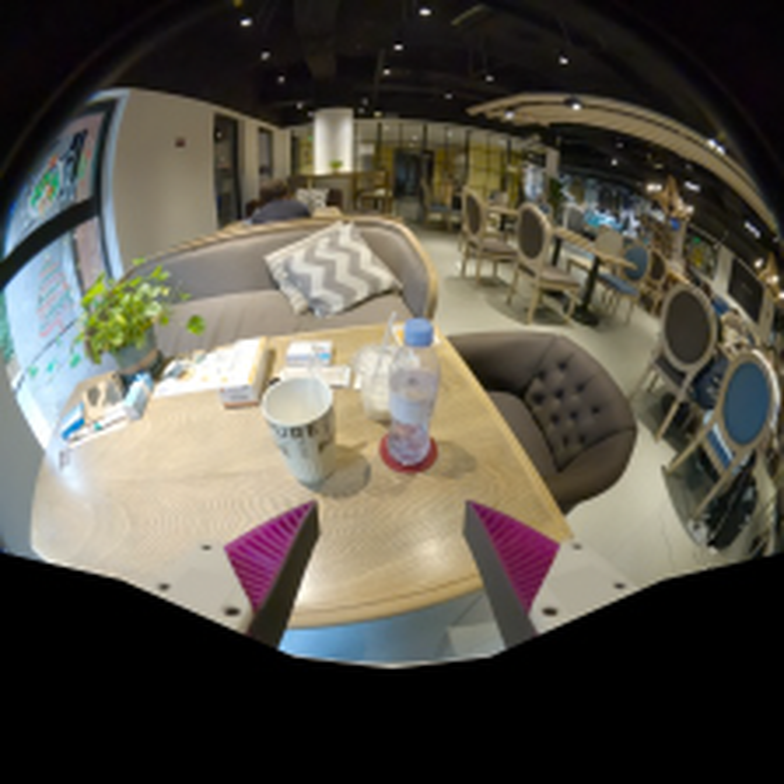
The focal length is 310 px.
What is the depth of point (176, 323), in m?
1.182
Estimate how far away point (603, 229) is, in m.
2.639
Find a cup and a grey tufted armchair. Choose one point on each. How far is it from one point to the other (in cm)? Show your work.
Cup: at (299, 411), depth ≈ 40.5 cm
Grey tufted armchair: at (565, 411), depth ≈ 79.6 cm
Gap in the image plane ≈ 63.2 cm
Depth gap = 79.6 - 40.5 = 39.1 cm
Distance = √(gap in the image plane² + depth gap²) = √(63.2² + 39.1²) = 74.3 cm
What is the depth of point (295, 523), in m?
0.121
